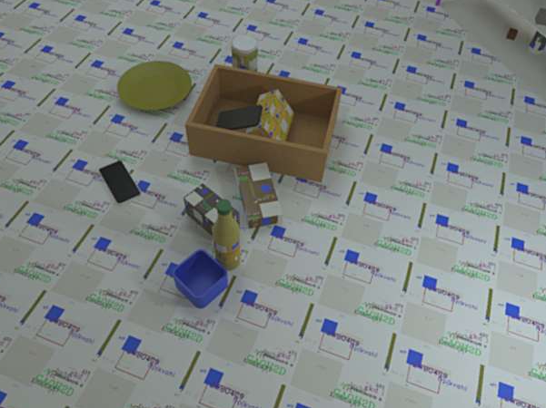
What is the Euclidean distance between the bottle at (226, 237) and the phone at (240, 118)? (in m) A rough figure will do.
0.4
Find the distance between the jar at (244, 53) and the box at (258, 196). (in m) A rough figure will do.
0.5
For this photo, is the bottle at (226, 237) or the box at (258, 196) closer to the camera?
bottle
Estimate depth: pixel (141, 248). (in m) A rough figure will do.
1.2
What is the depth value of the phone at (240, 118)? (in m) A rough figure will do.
1.3
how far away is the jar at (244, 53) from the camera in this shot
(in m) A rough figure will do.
1.4
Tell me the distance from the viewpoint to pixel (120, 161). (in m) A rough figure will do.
1.3
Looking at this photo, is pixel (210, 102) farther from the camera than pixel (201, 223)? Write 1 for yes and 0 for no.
1
